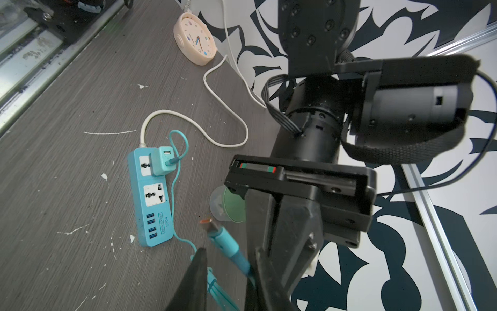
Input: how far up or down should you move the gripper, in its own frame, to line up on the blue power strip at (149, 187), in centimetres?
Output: 9.2 cm down
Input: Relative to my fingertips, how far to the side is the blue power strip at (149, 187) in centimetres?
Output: 16.0 cm left
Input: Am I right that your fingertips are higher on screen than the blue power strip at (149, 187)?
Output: no
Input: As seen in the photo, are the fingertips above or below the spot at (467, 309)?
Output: above
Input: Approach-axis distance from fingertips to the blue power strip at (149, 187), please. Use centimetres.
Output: ~18.7 cm
